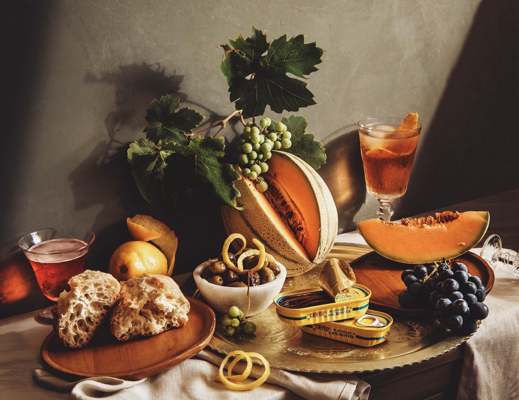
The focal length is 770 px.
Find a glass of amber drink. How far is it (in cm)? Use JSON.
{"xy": [386, 158], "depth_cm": 106.9}
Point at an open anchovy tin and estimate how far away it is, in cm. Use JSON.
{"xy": [323, 310], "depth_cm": 82.1}
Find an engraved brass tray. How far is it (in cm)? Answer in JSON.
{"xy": [335, 351], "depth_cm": 81.2}
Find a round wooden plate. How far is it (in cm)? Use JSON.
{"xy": [132, 350], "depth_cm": 80.4}
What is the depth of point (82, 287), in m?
0.81
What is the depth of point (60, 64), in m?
0.87
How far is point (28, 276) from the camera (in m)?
0.91
